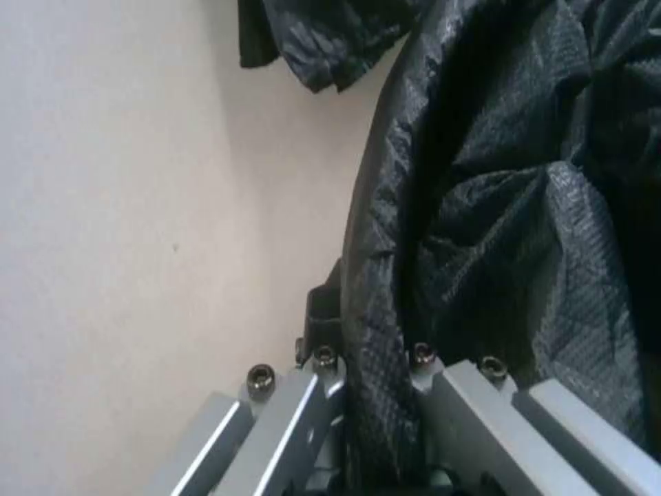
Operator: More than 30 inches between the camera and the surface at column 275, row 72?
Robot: Nope
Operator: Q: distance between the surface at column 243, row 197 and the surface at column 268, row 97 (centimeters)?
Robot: Somewhere around 8.0 centimeters.
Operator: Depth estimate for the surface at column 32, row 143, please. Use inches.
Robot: I'd estimate 9.8 inches.
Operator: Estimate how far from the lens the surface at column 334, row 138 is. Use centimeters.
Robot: I'd estimate 38.2 centimeters.
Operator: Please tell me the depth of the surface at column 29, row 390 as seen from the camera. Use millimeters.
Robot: The camera is 301 millimeters from the surface at column 29, row 390.
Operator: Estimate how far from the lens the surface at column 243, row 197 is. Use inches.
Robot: Somewhere near 13.7 inches.
